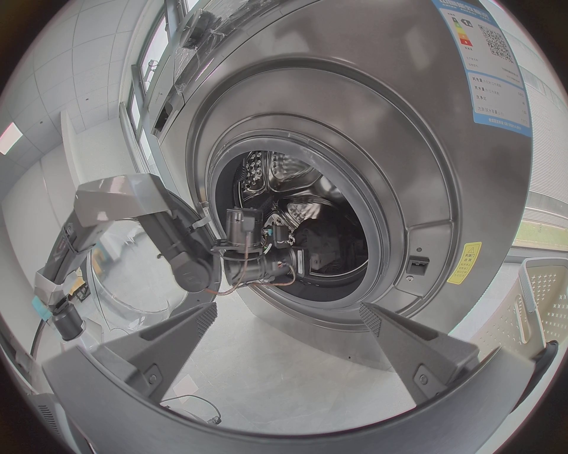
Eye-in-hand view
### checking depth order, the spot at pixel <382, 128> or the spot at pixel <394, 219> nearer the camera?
Should be the spot at pixel <382, 128>.

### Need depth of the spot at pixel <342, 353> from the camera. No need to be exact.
I'd estimate 14 inches.

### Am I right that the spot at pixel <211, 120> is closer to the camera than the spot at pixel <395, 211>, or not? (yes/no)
No

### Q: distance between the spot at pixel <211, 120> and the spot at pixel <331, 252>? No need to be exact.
My estimate is 14 inches.

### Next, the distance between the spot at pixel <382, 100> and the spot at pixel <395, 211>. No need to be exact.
4 inches or so.

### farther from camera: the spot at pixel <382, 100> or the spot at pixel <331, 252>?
The spot at pixel <331, 252> lies farther out.

